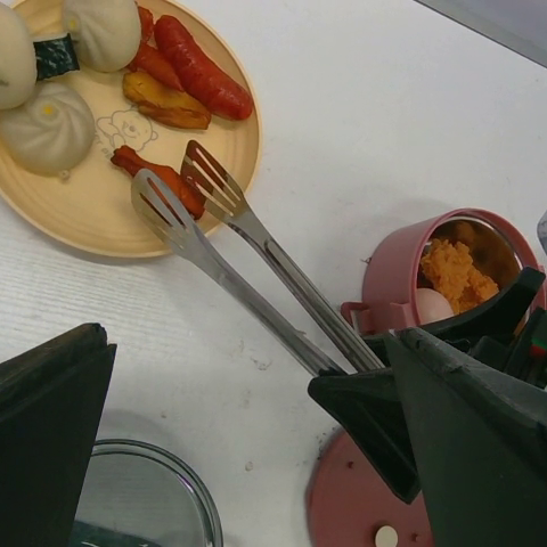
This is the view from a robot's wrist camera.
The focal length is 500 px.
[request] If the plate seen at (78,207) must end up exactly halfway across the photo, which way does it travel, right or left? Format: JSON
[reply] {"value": "right"}
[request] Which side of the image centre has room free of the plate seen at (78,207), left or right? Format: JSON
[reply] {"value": "right"}
